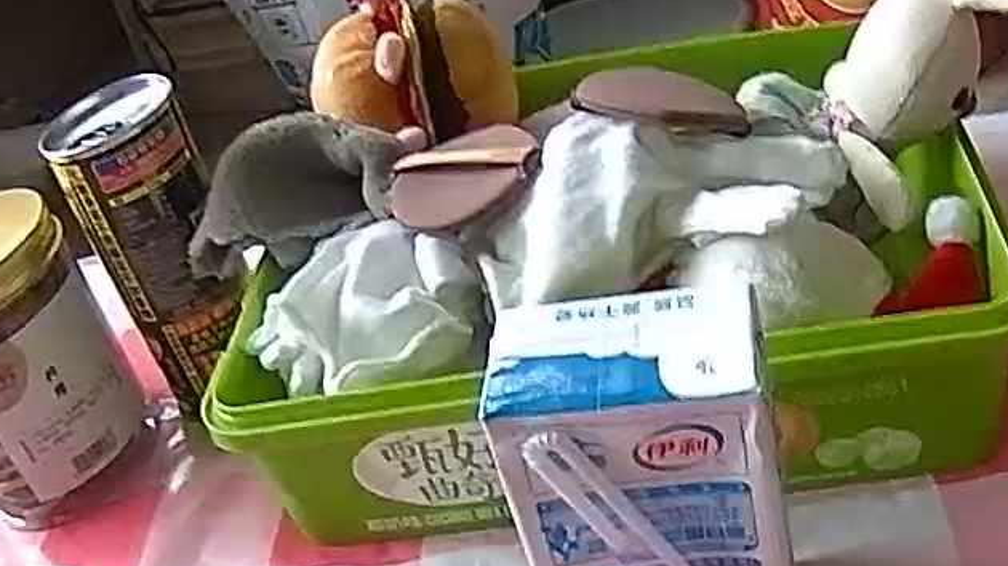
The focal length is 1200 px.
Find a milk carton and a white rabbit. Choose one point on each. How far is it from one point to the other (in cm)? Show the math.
Milk carton: pixel (648, 483), depth ≈ 27.6 cm
White rabbit: pixel (912, 59), depth ≈ 36.3 cm
Gap in the image plane ≈ 15.9 cm
Depth gap = 36.3 − 27.6 = 8.7 cm
Straight-line distance = √(gap in the image plane² + depth gap²) = √(15.9² + 8.7²) = 18.1 cm
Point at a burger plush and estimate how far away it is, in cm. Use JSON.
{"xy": [415, 59], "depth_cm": 40.6}
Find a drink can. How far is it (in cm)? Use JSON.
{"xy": [141, 224], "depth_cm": 39.5}
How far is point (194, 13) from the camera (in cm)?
131.5
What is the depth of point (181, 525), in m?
0.413
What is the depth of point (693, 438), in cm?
26.5
